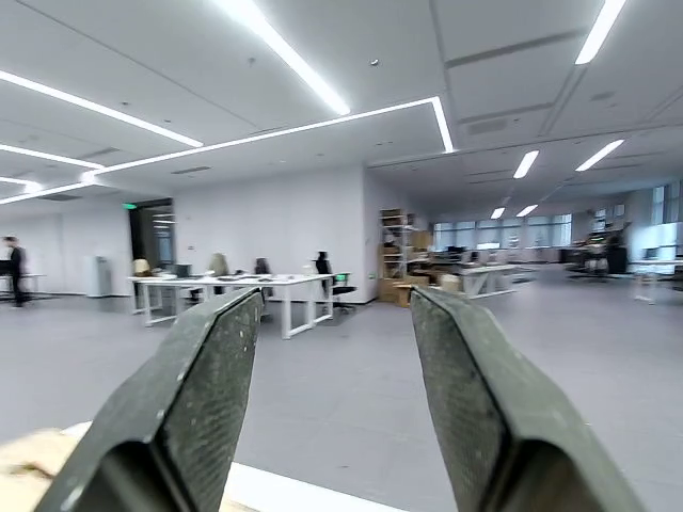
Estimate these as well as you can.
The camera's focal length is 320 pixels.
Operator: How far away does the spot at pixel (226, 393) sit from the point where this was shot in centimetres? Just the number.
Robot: 7
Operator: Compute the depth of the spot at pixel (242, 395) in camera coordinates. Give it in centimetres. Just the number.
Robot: 8
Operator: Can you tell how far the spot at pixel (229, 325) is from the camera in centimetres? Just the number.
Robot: 8
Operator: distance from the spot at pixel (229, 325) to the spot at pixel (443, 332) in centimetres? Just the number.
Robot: 5
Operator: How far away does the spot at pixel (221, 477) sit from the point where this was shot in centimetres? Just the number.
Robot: 7
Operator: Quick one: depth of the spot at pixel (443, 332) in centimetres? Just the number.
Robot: 7
